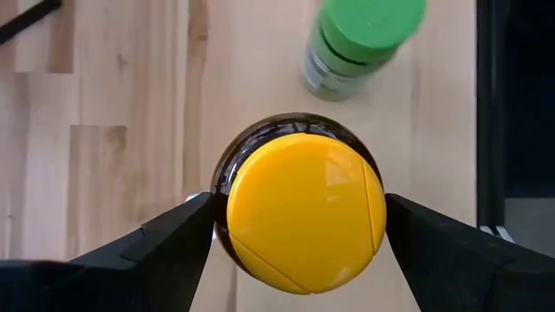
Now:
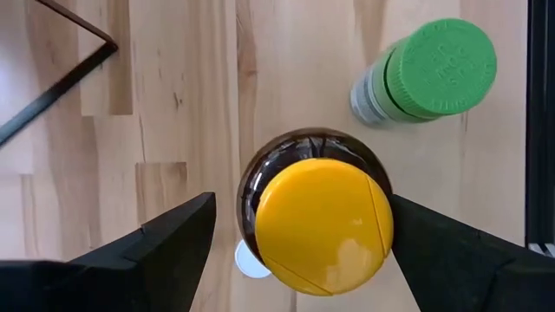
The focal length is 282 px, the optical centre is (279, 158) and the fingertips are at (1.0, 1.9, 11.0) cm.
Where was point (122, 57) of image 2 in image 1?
[66, 13]
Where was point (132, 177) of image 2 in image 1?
[65, 139]
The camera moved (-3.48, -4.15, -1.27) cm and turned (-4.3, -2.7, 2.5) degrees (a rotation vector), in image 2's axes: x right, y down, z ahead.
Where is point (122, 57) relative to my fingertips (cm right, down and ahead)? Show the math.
Same point in image 1: (66, 13)
Lens distortion: small
With the camera's turn undone = (66, 13) rotated by (4.3, 2.7, -2.5) degrees = (72, 0)
Shift in y = 0 - 57 = -57 px
Pixels from centre = 0 - 158 = -158 px
Depth = (focal length × move down - pixels from centre × move ahead) / shift = (282 × (-4.15) - (-158) × (-1.27)) / (-57) = (-1170.3 - 200.66) / (-57) = -1370.96 / (-57) = 24.1 cm
Right of the camera ≈ -13.6 cm
Down from the camera ≈ -8.7 cm
Offset = (right, down, depth) - fingertips = (-13.6, -8.7, 24.1) - (1.0, 1.9, 11.0) = (-14.6, -10.6, 13.1) cm
Would the fingertips close on that exact spot? no
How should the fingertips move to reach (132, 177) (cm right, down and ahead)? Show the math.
Same point in image 1: (65, 139)
Lens distortion: small
With the camera's turn undone = (65, 139) rotated by (4.3, 2.7, -2.5) degrees = (83, 127)
Shift in y = 127 - 177 = -50 px
Pixels from centre = 127 - 158 = -31 px
Depth = (focal length × move down - pixels from centre × move ahead) / shift = (282 × (-4.15) - (-31) × (-1.27)) / (-50) = (-1170.3 - 39.37) / (-50) = -1209.67 / (-50) = 24.2 cm
Right of the camera = (x - centre x) × depth / focal length = (132 - 279) × 24.2 / 282 = -12.6 cm
Down from the camera = (y - centre y) × depth / focal length = (177 - 158) × 24.2 / 282 = 1.6 cm
Offset = (right, down, depth) - fingertips = (-12.6, 1.6, 24.2) - (1.0, 1.9, 11.0) = (-13.6, -0.3, 13.2) cm
Would the fingertips close on that exact spot? no
